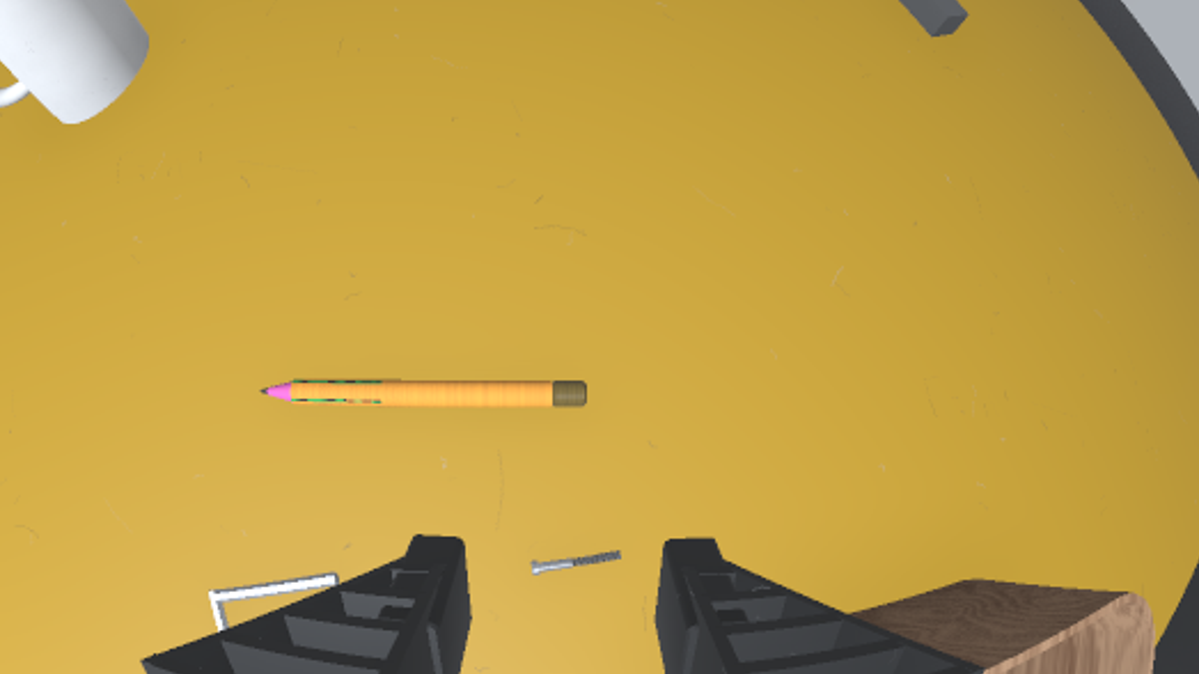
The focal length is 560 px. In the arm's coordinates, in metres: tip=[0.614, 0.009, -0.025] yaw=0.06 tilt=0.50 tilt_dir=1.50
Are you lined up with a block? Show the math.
Block: at (927, 1)
Spot straight below the gripper: (548, 546)
Offset right in the picture ≈ 0.204 m
Offset up in the picture ≈ 0.264 m
Picture right, in the arm's axes = (cos(yaw), sin(yaw)) = (cos(0.06), sin(0.06)) = (0.998, 0.060)
Picture up, in the arm's axes = (-sin(yaw), cos(yaw)) = (-0.060, 0.998)
Move = offset right × picture right + offset up × picture up = 0.204 × (0.998, 0.060) + 0.264 × (-0.060, 0.998) = (0.188, 0.276) m
New position = tip + move = (0.614, 0.009) + (0.188, 0.276) = (0.802, 0.285) m
Length of the move = √(0.188² + 0.276²) = 0.334 m
Lined up (within 0.02 m)? 0.334 ≥ 0.02, so no
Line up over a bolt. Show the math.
Bolt: at (574, 562)
Spot straight below the gripper: (548, 546)
Offset right in the picture ≈ 0.007 m
Offset up in the picture ≈ -0.004 m
Picture right, in the arm's axes = (cos(yaw), sin(yaw)) = (cos(0.06), sin(0.06)) = (0.998, 0.060)
Picture up, in the arm's axes = (-sin(yaw), cos(yaw)) = (-0.060, 0.998)
Move = offset right × picture right + offset up × picture up = 0.007 × (0.998, 0.060) + (-0.004) × (-0.060, 0.998) = (0.007, -0.004) m
New position = tip + move = (0.614, 0.009) + (0.007, -0.004) = (0.621, 0.005) m
Length of the move = √(0.007² + (-0.004)²) = 0.008 m
Lined up before the move (within 0.02 m)? 0.008 < 0.02, so yes
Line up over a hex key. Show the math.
Hex key: at (267, 590)
Spot straight below the gripper: (548, 546)
Offset right in the picture ≈ -0.088 m
Offset up in the picture ≈ -0.020 m
Picture right, in the arm's axes = (cos(yaw), sin(yaw)) = (cos(0.06), sin(0.06)) = (0.998, 0.060)
Picture up, in the arm's axes = (-sin(yaw), cos(yaw)) = (-0.060, 0.998)
Move = offset right × picture right + offset up × picture up = -0.088 × (0.998, 0.060) + (-0.020) × (-0.060, 0.998) = (-0.087, -0.025) m
New position = tip + move = (0.614, 0.009) + (-0.087, -0.025) = (0.527, -0.016) m
Length of the move = √((-0.087)² + (-0.025)²) = 0.091 m
Lined up before the move (within 0.02 m)? 0.091 ≥ 0.02, so no
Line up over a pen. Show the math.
Pen: at (434, 393)
Spot straight below the gripper: (548, 546)
Offset right in the picture ≈ -0.035 m
Offset up in the picture ≈ 0.045 m
Picture right, in the arm's axes = (cos(yaw), sin(yaw)) = (cos(0.06), sin(0.06)) = (0.998, 0.060)
Picture up, in the arm's axes = (-sin(yaw), cos(yaw)) = (-0.060, 0.998)
Move = offset right × picture right + offset up × picture up = -0.035 × (0.998, 0.060) + 0.045 × (-0.060, 0.998) = (-0.038, 0.043) m
New position = tip + move = (0.614, 0.009) + (-0.038, 0.043) = (0.576, 0.052) m
Length of the move = √((-0.038)² + 0.043²) = 0.057 m
Lined up before the move (within 0.02 m)? 0.057 ≥ 0.02, so no
